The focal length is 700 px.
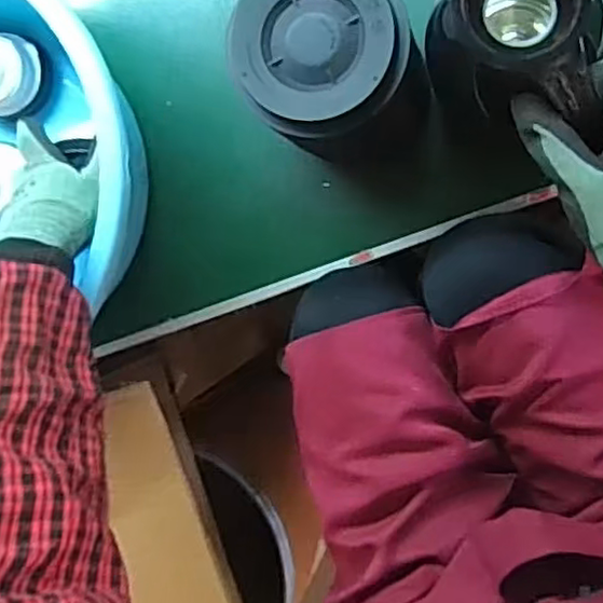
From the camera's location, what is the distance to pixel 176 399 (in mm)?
1053

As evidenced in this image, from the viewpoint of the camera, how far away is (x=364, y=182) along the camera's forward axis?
58.9 centimetres

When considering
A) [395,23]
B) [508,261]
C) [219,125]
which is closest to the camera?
[395,23]

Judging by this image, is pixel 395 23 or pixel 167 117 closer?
pixel 395 23

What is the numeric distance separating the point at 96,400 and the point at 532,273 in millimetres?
314

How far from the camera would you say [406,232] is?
58.9 centimetres

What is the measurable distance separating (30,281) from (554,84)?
0.332 metres

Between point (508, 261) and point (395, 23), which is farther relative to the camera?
point (508, 261)

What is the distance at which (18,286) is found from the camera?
448 millimetres

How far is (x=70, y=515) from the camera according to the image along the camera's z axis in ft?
1.303

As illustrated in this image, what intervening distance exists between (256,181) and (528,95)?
308 millimetres

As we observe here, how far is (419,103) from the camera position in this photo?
1.815ft

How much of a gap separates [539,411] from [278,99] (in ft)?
0.978

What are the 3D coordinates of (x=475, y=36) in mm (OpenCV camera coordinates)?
(99, -151, 370)

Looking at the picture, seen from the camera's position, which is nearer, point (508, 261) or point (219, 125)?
point (508, 261)

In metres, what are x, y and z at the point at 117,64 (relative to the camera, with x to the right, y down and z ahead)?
(-0.157, -0.214, 0.630)

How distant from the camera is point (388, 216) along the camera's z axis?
1.938ft

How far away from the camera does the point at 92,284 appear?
0.523 m

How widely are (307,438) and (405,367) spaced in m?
0.111

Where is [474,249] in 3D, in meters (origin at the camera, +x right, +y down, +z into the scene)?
(0.139, -0.043, 0.532)

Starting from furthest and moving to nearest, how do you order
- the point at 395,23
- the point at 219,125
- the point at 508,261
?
the point at 219,125 > the point at 508,261 > the point at 395,23

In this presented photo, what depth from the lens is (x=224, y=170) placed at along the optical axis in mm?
637

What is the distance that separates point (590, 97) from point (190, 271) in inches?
15.53
